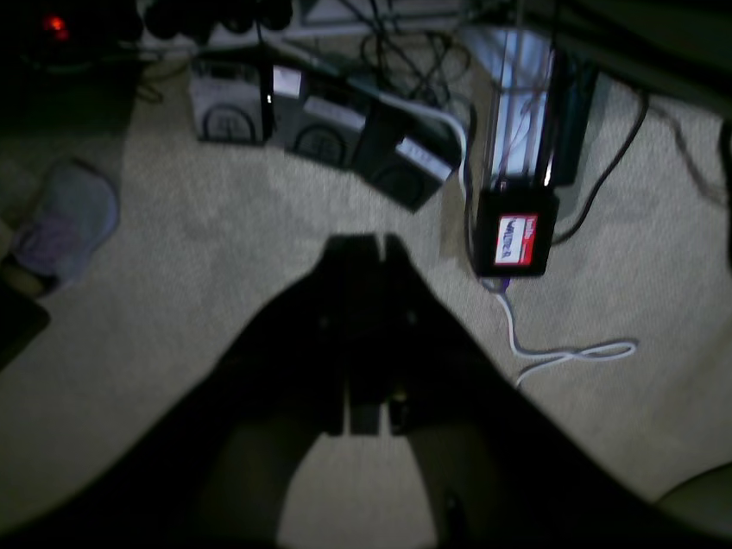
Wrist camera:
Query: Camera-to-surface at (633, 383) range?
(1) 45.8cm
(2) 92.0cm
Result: (2)
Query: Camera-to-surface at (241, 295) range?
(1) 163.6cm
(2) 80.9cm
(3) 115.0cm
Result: (2)
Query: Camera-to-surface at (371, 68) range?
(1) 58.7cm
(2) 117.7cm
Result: (1)
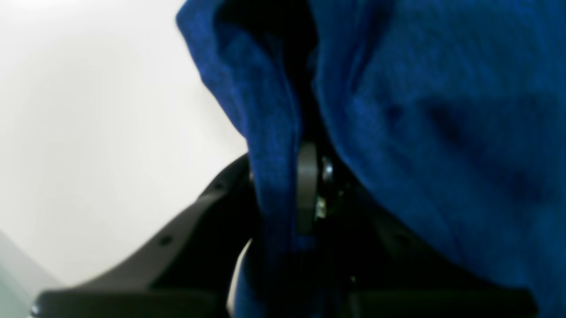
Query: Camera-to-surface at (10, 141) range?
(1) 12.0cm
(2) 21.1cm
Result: (2)
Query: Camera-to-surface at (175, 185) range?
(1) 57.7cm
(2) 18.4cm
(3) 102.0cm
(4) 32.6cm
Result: (2)
